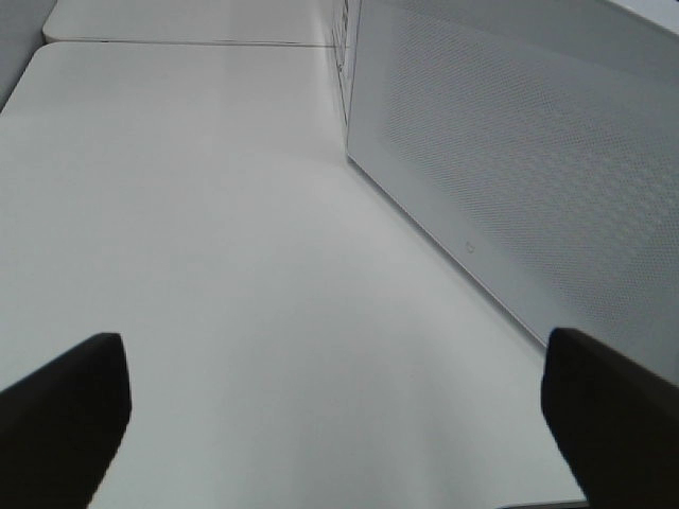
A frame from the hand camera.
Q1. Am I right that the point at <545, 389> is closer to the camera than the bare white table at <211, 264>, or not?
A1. yes

